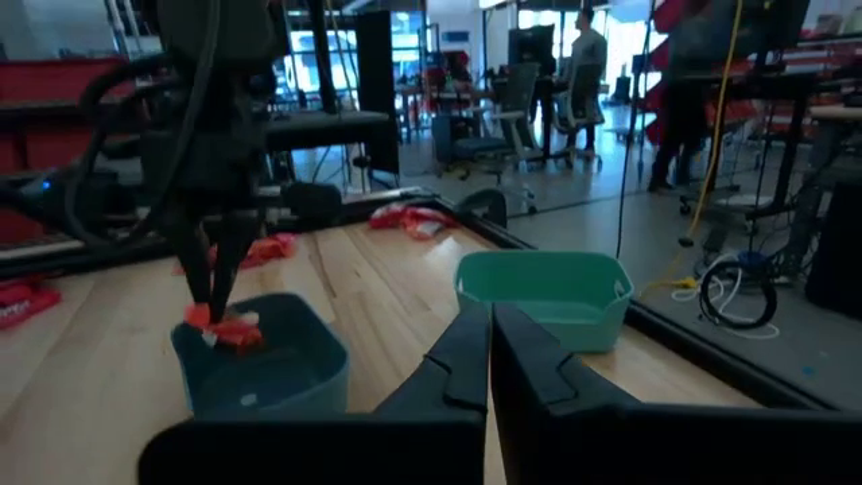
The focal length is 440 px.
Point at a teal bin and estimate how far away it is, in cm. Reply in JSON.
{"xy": [570, 288], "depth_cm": 45.5}
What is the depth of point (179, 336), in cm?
34.9
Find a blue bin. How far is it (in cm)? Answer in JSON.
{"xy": [283, 381], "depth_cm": 36.7}
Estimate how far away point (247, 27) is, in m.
0.255
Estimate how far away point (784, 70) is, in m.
2.805
